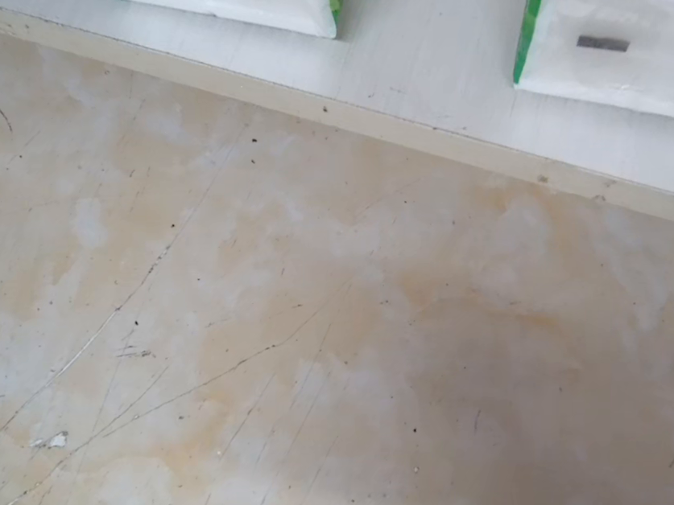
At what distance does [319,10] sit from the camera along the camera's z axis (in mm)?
199

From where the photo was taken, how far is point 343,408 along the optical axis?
22.8 cm

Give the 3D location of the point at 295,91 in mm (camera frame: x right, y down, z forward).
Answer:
(-14, -54, 209)

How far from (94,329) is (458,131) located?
178 millimetres

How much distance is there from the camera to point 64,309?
0.842 feet

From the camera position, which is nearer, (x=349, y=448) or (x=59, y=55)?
(x=349, y=448)

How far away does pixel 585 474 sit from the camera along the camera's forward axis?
20.9cm

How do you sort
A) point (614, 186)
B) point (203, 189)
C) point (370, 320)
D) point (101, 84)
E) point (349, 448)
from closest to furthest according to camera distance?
point (614, 186) → point (349, 448) → point (370, 320) → point (203, 189) → point (101, 84)

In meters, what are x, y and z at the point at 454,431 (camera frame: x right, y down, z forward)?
(0.051, 0.072, 0.220)

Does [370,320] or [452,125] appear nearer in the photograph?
[452,125]

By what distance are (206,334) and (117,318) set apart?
4.2 cm

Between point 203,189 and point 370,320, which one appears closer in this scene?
point 370,320

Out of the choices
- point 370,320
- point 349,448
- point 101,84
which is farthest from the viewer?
point 101,84

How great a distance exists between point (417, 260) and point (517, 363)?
0.206 feet

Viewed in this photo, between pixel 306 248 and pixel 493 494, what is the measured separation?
0.13m

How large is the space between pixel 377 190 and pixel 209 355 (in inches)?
4.19

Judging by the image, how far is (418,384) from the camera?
229mm

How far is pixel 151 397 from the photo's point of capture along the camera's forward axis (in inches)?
9.36

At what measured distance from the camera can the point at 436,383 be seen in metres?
0.23

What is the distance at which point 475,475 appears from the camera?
213 millimetres

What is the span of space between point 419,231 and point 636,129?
100mm

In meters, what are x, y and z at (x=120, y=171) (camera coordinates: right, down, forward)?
(-0.104, -0.035, 0.281)

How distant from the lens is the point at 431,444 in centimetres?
21.9
